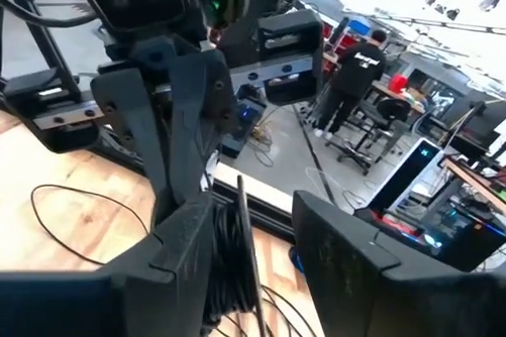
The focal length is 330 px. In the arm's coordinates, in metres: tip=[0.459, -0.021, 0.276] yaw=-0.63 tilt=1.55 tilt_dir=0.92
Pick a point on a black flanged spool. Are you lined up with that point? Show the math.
Black flanged spool: at (233, 286)
Spot straight below the gripper: (212, 273)
Gap right in the image: about 0.010 m
Gap up in the image: about 0.001 m
Image right, in the arm's axes = (cos(yaw), sin(yaw)) = (cos(-0.63), sin(-0.63)) = (0.808, -0.589)
Image up, in the arm's axes = (-sin(yaw), cos(yaw)) = (0.589, 0.808)
Move = gap right * image right + gap up * image up = 0.010 * (0.808, -0.589) + 0.001 * (0.589, 0.808) = (0.009, -0.005) m
Target = tip + move = (0.459, -0.021) + (0.009, -0.005) = (0.468, -0.026) m
Distance to move = sqrt(0.009^2 + (-0.005)^2) = 0.010 m
Lined up (within 0.02 m)? 0.010 < 0.02, so yes
